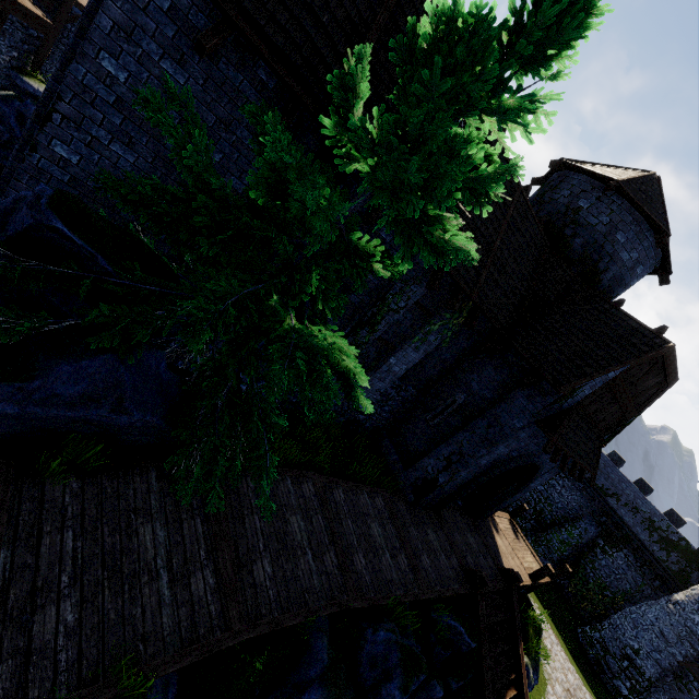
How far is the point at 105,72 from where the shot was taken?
5.07m

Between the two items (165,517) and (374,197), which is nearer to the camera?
(374,197)

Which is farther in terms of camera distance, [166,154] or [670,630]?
[670,630]

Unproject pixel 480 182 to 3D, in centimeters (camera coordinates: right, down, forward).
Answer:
(173, -221, 464)

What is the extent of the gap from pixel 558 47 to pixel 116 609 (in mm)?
8273

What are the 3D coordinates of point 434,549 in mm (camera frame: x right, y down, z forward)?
(2604, 6164, 10750)

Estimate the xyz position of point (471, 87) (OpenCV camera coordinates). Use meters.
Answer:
(1.25, -2.69, 3.59)

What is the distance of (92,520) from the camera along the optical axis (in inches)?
189

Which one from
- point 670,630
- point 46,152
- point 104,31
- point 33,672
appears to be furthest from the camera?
point 670,630

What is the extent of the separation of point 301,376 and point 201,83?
5159 millimetres

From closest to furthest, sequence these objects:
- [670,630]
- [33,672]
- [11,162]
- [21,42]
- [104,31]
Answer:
[33,672]
[104,31]
[11,162]
[21,42]
[670,630]

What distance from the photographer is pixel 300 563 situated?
6824 millimetres

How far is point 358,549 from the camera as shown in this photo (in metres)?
8.28

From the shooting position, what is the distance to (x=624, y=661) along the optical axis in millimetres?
23531

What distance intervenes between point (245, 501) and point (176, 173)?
620 cm

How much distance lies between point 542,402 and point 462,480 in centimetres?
367

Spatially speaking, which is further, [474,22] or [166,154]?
[166,154]

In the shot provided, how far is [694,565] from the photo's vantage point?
2564 centimetres

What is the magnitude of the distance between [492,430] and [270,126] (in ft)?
32.6

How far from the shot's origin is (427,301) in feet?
33.1

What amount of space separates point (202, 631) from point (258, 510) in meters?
2.23

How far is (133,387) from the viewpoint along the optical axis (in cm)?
430

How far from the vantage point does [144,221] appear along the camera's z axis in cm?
384
